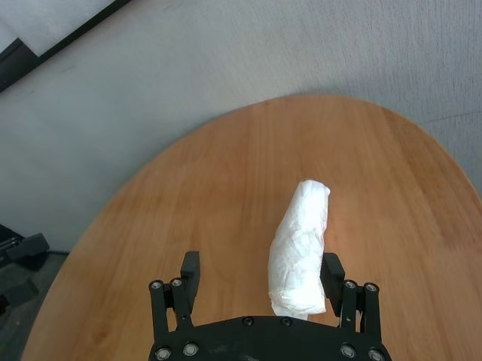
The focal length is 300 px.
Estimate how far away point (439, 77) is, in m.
0.417
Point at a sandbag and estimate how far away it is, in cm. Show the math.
Pixel: (302, 249)
Edges: (270, 248), (323, 250)
Apparent size = sqrt((323 - 270)^2 + (250 - 248)^2) = 53 px
Real size ≈ 4.6 cm
Depth = focal length * real size / apparent size = 300 * 4.6 / 53 = 26.0 cm
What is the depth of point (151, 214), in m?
0.482
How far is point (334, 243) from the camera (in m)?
0.287
